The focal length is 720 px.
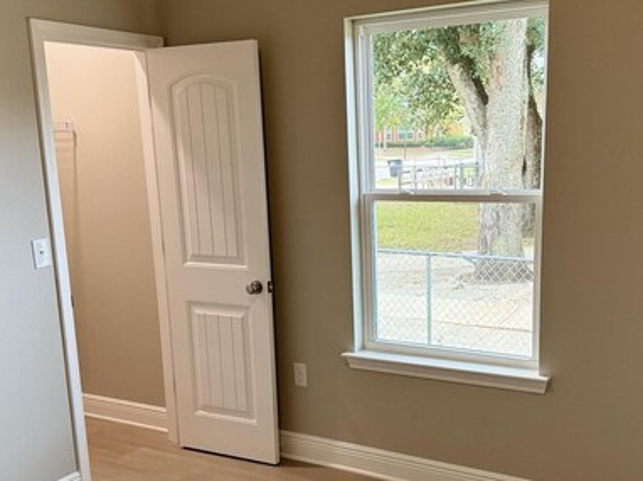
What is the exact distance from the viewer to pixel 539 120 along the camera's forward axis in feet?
9.04

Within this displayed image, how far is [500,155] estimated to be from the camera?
2848mm

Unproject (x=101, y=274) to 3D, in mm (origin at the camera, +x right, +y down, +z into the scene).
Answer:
(-1207, 197, 4087)

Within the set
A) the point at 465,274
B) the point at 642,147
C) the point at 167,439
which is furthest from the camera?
the point at 167,439

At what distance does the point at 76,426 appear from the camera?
324 cm

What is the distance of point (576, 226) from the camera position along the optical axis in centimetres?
264

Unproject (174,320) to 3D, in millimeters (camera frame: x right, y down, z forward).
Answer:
(-736, 405, 3672)

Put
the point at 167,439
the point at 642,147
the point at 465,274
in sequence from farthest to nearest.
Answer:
the point at 167,439
the point at 465,274
the point at 642,147

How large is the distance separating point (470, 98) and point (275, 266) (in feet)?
3.88

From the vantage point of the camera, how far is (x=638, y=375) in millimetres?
2586

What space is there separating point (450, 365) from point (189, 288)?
135 centimetres

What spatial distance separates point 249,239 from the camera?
132 inches

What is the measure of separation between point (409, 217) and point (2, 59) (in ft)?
5.61

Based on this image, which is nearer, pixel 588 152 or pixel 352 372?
pixel 588 152

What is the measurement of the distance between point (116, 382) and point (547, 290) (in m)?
2.54

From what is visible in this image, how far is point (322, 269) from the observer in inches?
129

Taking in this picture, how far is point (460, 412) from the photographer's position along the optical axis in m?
3.01

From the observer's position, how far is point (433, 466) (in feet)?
10.2

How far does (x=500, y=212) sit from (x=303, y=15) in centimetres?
118

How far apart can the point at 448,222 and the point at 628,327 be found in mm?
827

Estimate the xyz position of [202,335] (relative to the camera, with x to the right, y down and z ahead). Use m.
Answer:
(-0.58, 0.47, 3.59)

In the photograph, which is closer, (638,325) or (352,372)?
(638,325)

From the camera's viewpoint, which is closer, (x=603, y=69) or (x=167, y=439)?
(x=603, y=69)
